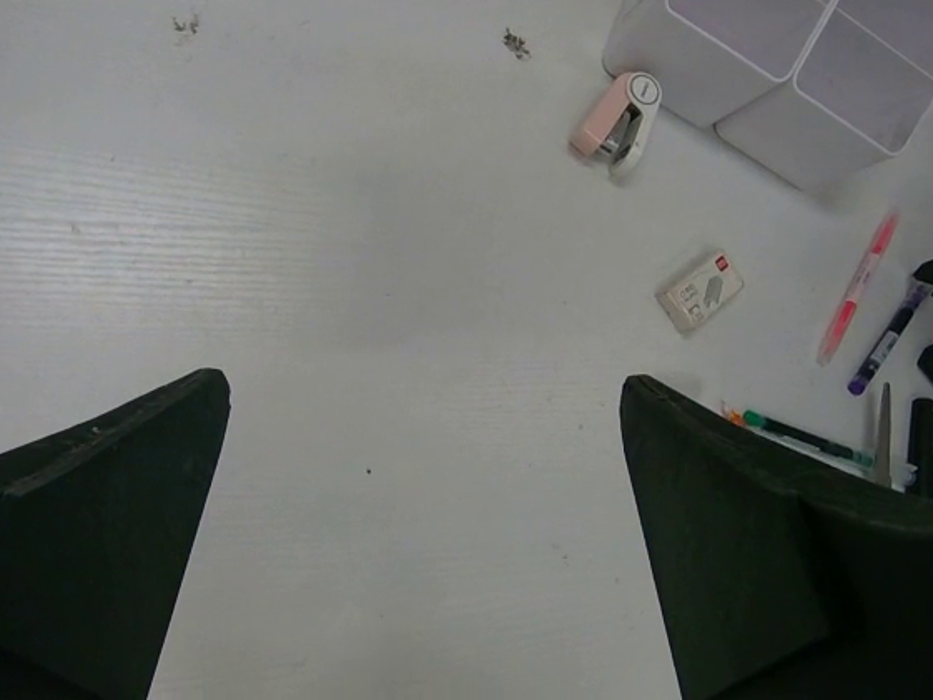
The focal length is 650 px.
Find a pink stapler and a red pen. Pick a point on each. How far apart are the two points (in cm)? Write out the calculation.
Pink stapler: pixel (611, 135), depth: about 40.3 cm
Red pen: pixel (885, 233), depth: about 49.0 cm
Offset across the image: about 23.8 cm
Depth offset = 49.0 - 40.3 = 8.7 cm
Straight-line distance = sqrt(offset across the image^2 + depth offset^2) = sqrt(23.8^2 + 8.7^2) = 25.3 cm
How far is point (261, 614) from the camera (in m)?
0.309
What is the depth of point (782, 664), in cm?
7.8
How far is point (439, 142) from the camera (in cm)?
38.6
